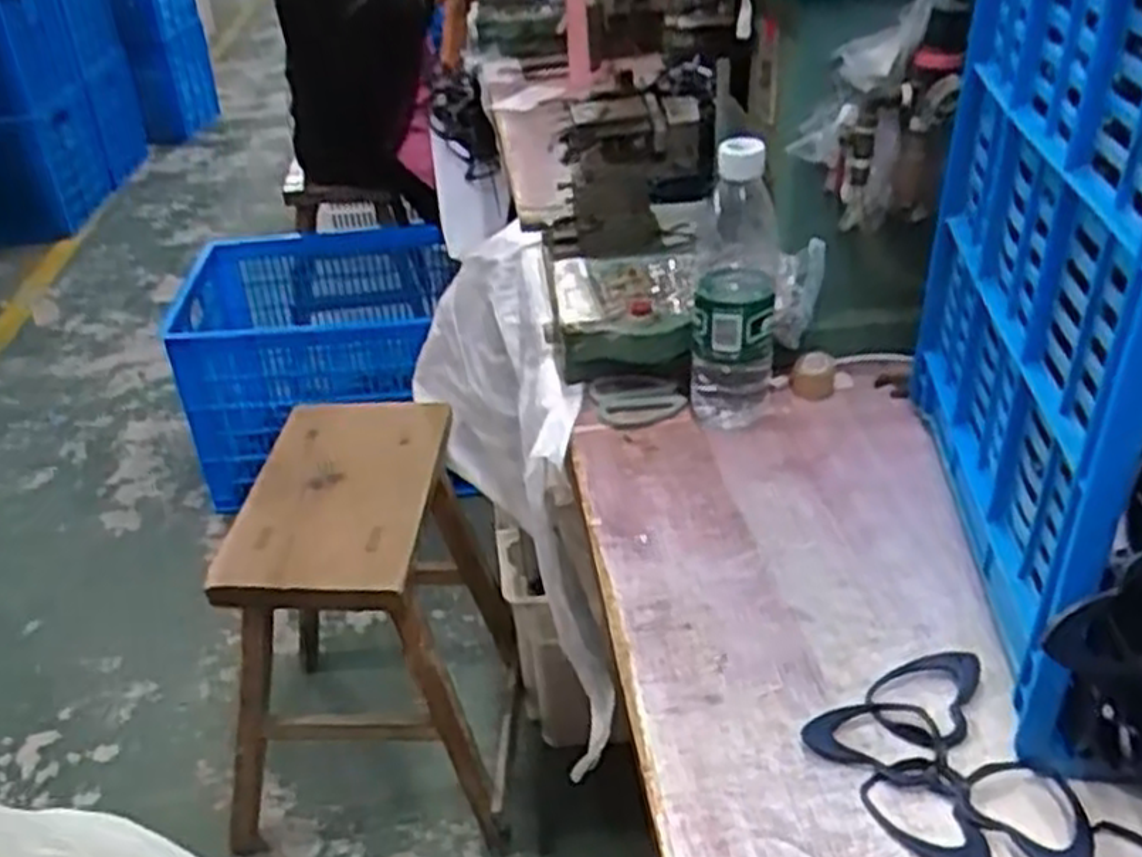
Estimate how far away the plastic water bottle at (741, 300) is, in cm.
81.4
